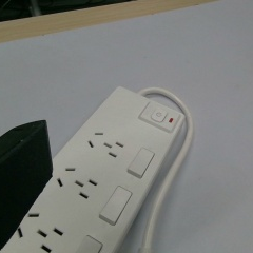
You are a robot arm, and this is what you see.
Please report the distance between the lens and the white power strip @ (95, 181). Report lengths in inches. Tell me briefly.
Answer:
Looking through the camera, the white power strip @ (95, 181) is about 7.6 in away.
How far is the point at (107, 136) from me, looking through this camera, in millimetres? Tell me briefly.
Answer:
Measured from the camera, the point at (107, 136) is 221 mm away.
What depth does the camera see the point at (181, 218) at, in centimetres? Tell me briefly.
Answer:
From the viewpoint of this photo, the point at (181, 218) is 19.9 cm away.
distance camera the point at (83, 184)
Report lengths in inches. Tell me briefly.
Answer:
From the lens, the point at (83, 184) is about 7.5 in away.
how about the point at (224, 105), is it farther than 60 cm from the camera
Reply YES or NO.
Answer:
NO.
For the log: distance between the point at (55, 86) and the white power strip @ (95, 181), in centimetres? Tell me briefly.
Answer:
Between the point at (55, 86) and the white power strip @ (95, 181), the distance is 15.1 cm.
